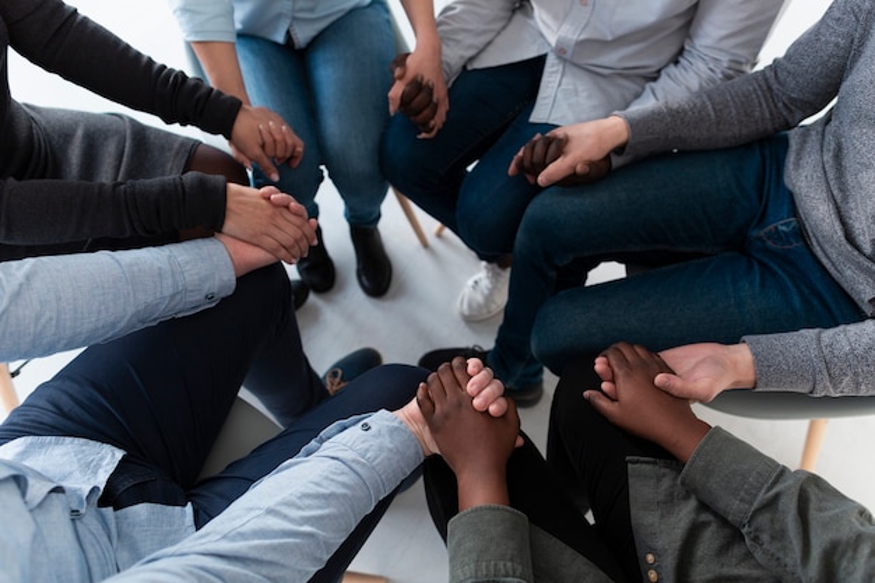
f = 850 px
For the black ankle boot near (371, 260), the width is 0.08 m.
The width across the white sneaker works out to 0.10 m.
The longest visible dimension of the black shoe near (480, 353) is 0.27 m.
